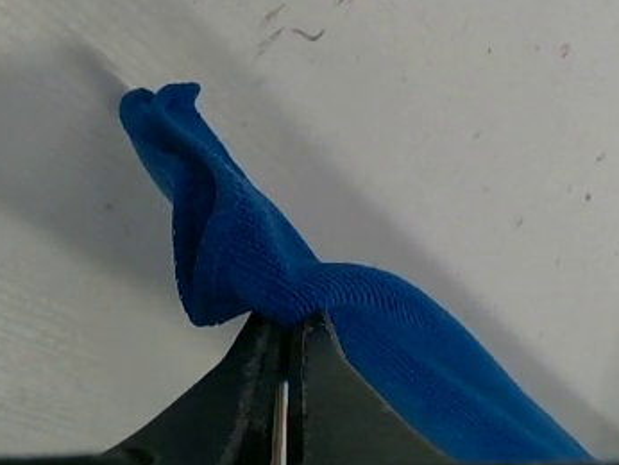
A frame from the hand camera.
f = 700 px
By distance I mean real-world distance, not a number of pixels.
The distance of the spot at pixel 340,303 from the spot at pixel 34,176 is about 14.9 cm.
Between the spot at pixel 478,322 and the spot at pixel 34,176, the one that comes first in depth is the spot at pixel 34,176.
The camera sees the spot at pixel 551,43 at a depth of 39.0 cm.
The distance between the lens and the spot at pixel 126,108 is 25.0 cm.
The estimated depth of the spot at pixel 340,303 from the camera is 14.7 cm.
The spot at pixel 344,242 sits 34.4 cm from the camera.
The depth of the spot at pixel 362,77 is 31.9 cm.
